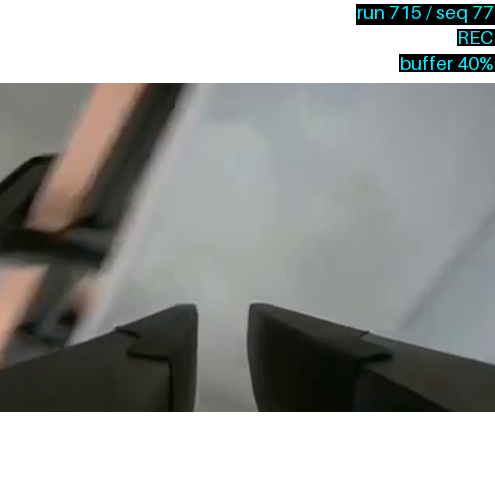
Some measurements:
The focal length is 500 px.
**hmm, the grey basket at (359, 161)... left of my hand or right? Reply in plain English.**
My answer: right.

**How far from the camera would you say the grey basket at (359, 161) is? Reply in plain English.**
238 mm, roughly.

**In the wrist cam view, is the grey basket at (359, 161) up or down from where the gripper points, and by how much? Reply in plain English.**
Nudge it 10 mm up.

